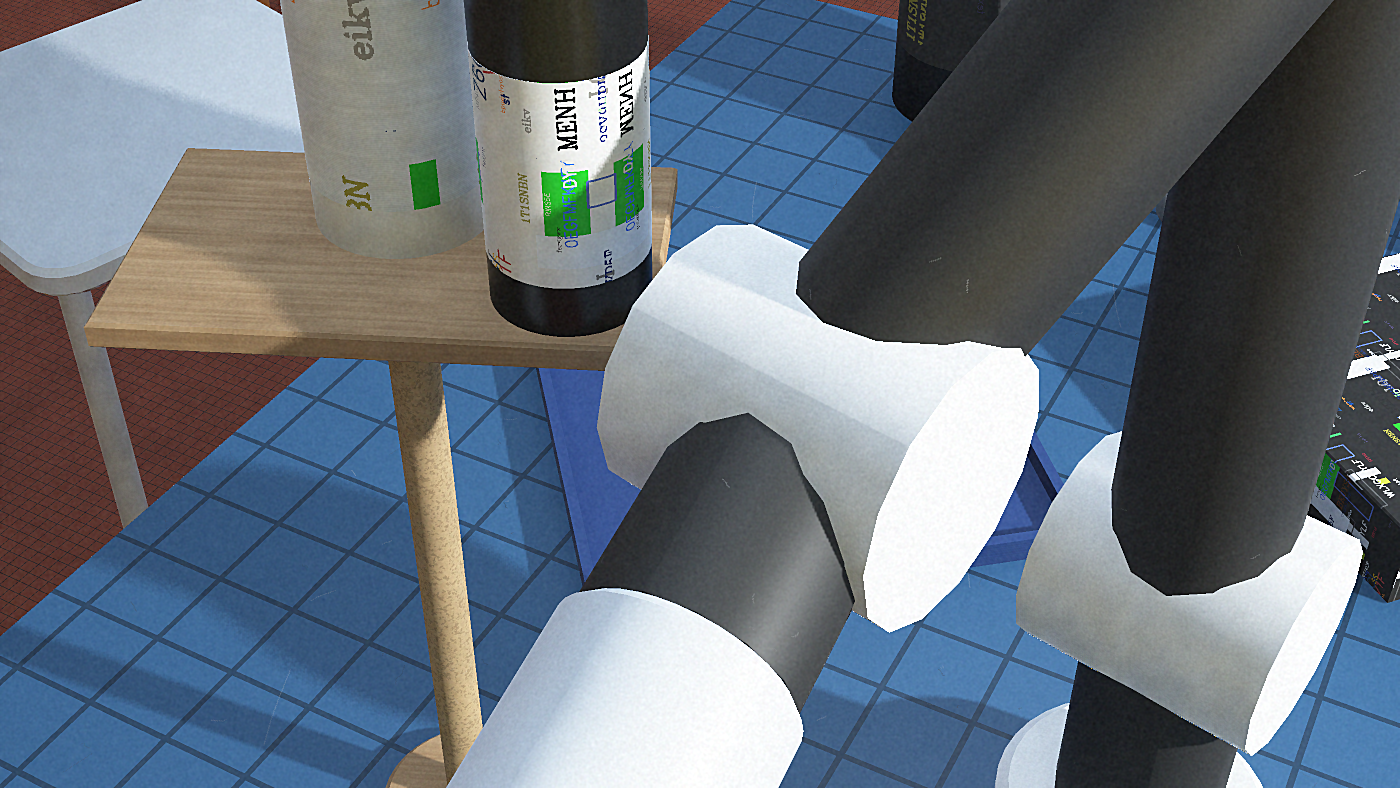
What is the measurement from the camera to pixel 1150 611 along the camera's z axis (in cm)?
49.6

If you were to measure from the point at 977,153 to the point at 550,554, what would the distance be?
1.300 ft

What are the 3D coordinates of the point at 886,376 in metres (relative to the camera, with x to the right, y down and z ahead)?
(0.039, -0.004, 0.368)

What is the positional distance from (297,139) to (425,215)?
1.286 m

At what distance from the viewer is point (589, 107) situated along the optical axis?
1.311 ft

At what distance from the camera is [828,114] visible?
100.7 cm

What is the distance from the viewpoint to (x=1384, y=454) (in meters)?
0.719

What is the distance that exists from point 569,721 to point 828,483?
2.97 inches

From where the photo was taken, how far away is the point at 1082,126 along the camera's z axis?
36.0 centimetres

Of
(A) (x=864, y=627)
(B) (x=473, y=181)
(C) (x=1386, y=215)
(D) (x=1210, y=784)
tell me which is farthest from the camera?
(A) (x=864, y=627)

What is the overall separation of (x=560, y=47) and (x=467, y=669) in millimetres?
254

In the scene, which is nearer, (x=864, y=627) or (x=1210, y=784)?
(x=1210, y=784)

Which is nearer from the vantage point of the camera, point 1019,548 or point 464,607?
point 464,607

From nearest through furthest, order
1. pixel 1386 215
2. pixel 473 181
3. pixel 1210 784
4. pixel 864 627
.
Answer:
pixel 1386 215, pixel 473 181, pixel 1210 784, pixel 864 627

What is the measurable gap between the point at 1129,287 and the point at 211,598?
18.37 inches

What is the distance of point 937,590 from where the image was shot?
1.330ft

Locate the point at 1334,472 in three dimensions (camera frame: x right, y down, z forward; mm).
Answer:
(261, 32, 718)

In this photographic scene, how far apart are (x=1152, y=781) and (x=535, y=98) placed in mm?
296

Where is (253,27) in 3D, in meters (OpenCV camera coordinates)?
(-0.478, -0.393, 1.869)

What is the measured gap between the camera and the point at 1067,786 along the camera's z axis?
0.573 m

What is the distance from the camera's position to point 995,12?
93.9 centimetres

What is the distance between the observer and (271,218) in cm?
48.1
